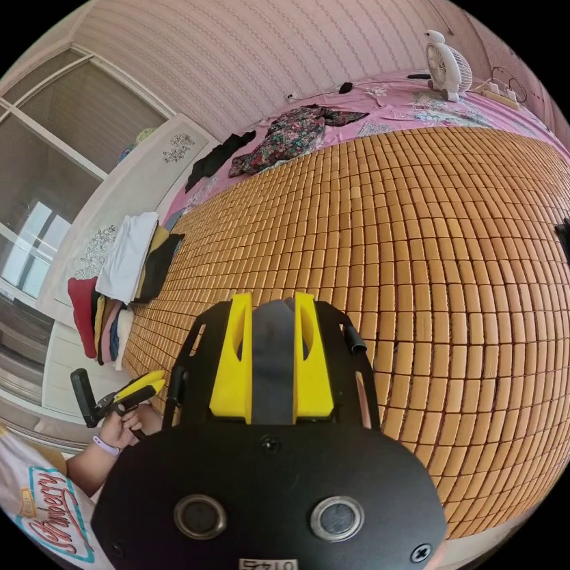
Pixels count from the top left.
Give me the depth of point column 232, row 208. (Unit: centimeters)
58.0
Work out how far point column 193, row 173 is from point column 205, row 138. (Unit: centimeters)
53.3
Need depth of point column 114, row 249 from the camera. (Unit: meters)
0.525
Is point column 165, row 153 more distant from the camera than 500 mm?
yes
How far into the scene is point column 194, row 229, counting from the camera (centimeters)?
68.5
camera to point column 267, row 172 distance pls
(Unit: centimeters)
58.4
